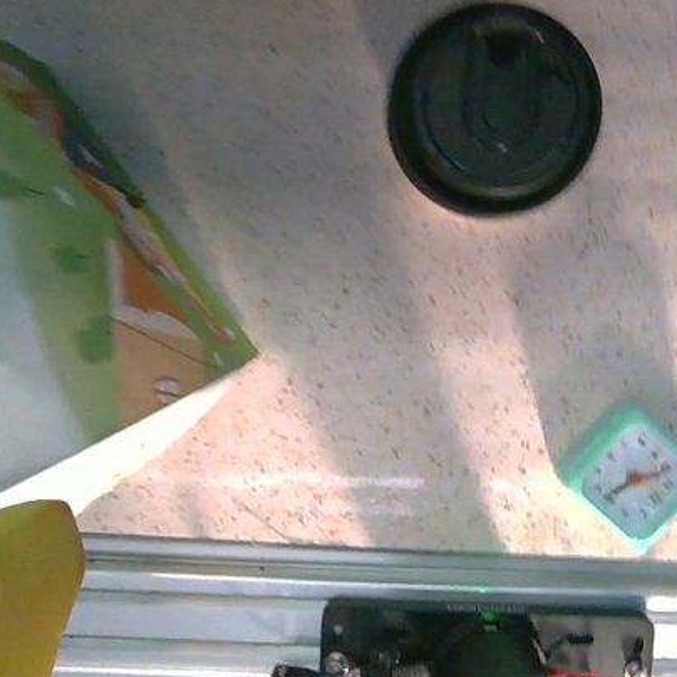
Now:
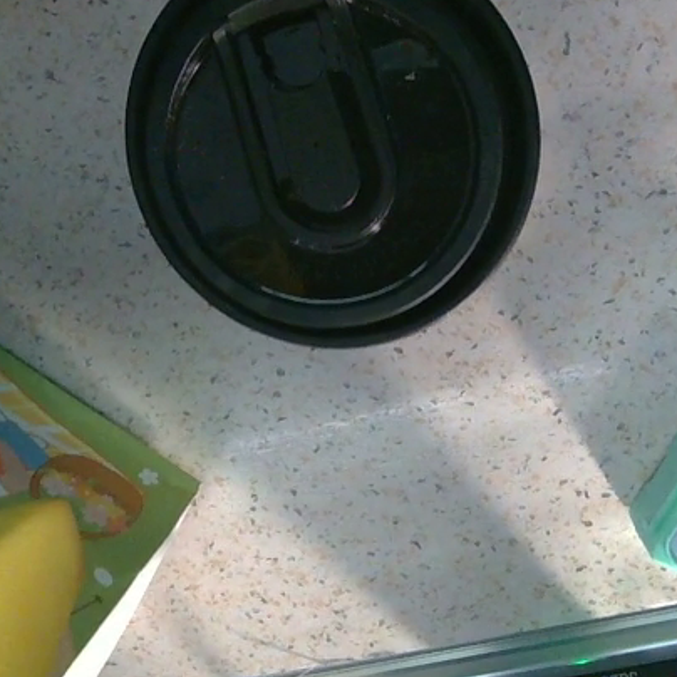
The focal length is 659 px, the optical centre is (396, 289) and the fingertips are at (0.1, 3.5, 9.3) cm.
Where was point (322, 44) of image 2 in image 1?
[517, 54]
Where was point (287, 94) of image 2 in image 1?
[494, 68]
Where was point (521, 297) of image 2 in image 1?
[523, 287]
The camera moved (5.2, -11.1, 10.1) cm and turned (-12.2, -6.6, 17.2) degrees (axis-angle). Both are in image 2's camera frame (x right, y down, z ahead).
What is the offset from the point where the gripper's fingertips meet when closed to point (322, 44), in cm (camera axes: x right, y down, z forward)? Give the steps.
Same point in image 1: (517, 54)
Lens distortion: small
Without the rotation = (517, 54) rotated by (12.2, 6.6, -17.2) degrees = (506, -169)
Parallax in y = -169 - 44 = -213 px
Pixels from centre = -169 - 289 = -458 px
Depth = (focal length × move down - pixels from centre × move ahead) / parallax = (659 × (-11.1) - (-458) × 10.1) / (-213) = (-7314.9 - (-4625.8)) / (-213) = -2689.1 / (-213) = 12.6 cm
Right of the camera = (x - centre x) × depth / focal length = (322 - 396) × 12.6 / 659 = -1.4 cm
Down from the camera = (y - centre y) × depth / focal length = (44 - 289) × 12.6 / 659 = -4.7 cm
Offset = (right, down, depth) - fingertips = (-1.4, -4.7, 12.6) - (0.1, 3.5, 9.3) = (-1.5, -8.2, 3.3) cm
Between the fingers? no
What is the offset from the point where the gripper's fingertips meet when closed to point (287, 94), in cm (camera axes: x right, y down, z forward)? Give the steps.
Same point in image 1: (494, 68)
Lens distortion: small
Without the rotation = (494, 68) rotated by (12.2, 6.6, -17.2) degrees = (485, -142)
Parallax in y = -142 - 94 = -236 px
Pixels from centre = -142 - 289 = -431 px
Depth = (focal length × move down - pixels from centre × move ahead) / parallax = (659 × (-11.1) - (-431) × 10.1) / (-236) = (-7314.9 - (-4353.1)) / (-236) = -2961.8 / (-236) = 12.6 cm
Right of the camera = (x - centre x) × depth / focal length = (287 - 396) × 12.6 / 659 = -2.1 cm
Down from the camera = (y - centre y) × depth / focal length = (94 - 289) × 12.6 / 659 = -3.7 cm
Offset = (right, down, depth) - fingertips = (-2.1, -3.7, 12.6) - (0.1, 3.5, 9.3) = (-2.2, -7.2, 3.3) cm
Between the fingers? no
